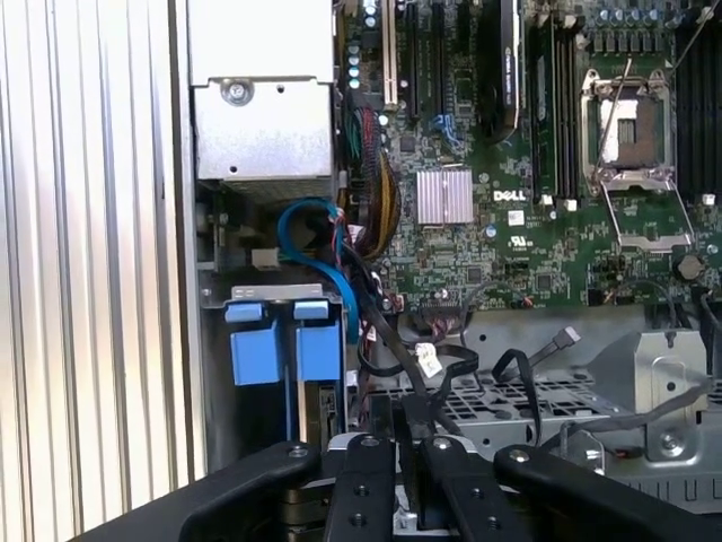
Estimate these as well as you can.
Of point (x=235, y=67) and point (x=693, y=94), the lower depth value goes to point (x=235, y=67).
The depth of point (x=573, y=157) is 0.352 m.
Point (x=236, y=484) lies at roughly 0.096 m from the camera.
